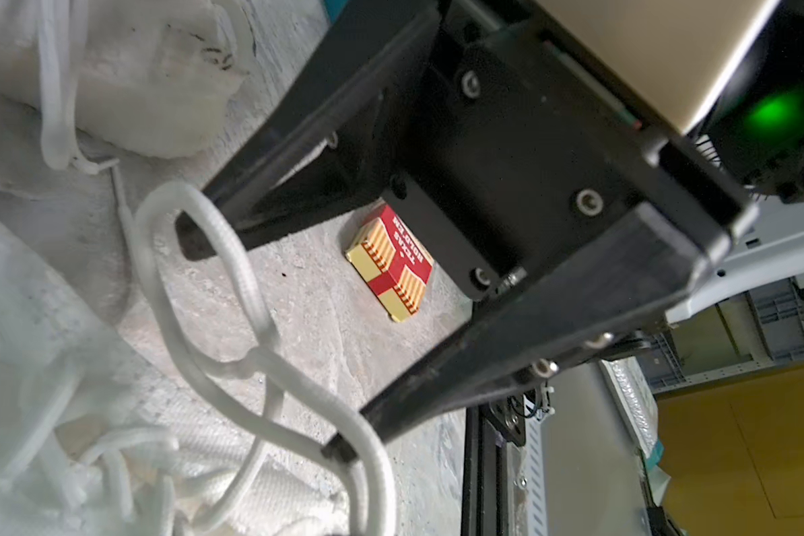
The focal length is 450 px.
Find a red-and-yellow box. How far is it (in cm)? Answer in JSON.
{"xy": [387, 252], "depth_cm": 33.1}
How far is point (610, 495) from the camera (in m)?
0.600
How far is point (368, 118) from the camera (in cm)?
13.4
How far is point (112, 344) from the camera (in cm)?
14.4
